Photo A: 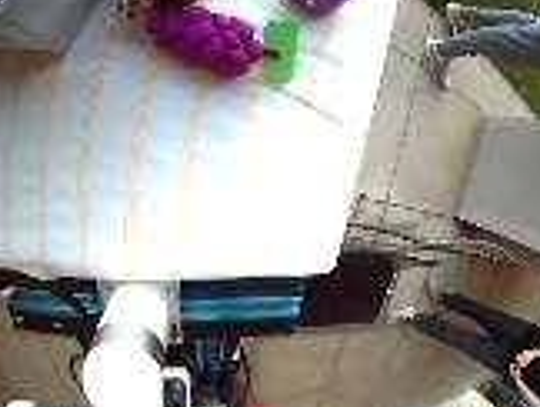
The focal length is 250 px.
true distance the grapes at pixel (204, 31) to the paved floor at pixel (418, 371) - 109.3 inches
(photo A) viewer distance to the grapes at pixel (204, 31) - 8.7 inches
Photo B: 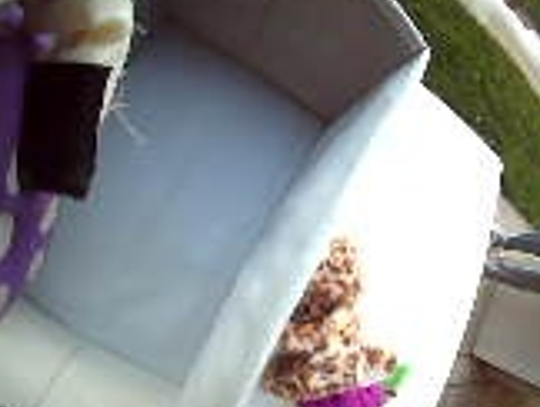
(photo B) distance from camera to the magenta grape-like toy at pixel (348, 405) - 7.9 inches
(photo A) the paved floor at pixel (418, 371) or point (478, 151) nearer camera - point (478, 151)
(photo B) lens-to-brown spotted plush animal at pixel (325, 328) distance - 7.4 inches
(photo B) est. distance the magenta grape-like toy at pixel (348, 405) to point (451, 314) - 9.4 inches
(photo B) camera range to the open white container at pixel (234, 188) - 9.7 inches
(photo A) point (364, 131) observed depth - 13.7 inches
